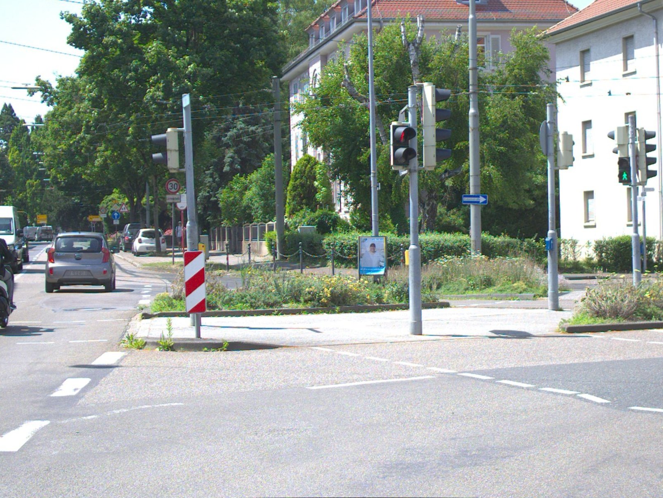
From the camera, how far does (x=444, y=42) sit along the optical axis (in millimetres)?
54164

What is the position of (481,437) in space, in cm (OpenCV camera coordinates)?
(107, 134, 1011)

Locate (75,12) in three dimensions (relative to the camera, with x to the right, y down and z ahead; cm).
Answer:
(-950, -871, 5276)

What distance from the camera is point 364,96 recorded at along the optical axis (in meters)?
55.4

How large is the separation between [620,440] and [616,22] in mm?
48163

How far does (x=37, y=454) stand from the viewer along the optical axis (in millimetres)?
9534

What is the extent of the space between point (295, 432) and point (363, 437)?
0.55 m

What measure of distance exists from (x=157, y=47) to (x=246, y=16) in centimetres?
627

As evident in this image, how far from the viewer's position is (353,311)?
23.8 m

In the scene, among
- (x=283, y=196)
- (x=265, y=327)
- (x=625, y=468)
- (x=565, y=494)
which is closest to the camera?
(x=565, y=494)

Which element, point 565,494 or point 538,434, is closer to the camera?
point 565,494

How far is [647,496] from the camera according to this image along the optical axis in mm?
7885

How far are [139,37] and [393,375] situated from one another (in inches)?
1573

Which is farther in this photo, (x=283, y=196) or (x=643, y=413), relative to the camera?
(x=283, y=196)

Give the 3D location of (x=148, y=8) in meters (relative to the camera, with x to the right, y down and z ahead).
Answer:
(-6.89, -8.96, 53.49)

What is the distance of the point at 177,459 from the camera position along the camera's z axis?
30.3ft

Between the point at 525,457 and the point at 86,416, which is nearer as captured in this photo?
the point at 525,457

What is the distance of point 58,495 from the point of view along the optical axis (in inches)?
318

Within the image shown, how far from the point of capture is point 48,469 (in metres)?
8.92

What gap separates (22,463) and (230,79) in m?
46.1

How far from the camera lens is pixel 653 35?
5351cm

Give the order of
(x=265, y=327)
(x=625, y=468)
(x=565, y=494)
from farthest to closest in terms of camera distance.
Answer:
1. (x=265, y=327)
2. (x=625, y=468)
3. (x=565, y=494)

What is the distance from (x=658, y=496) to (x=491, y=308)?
1670 centimetres
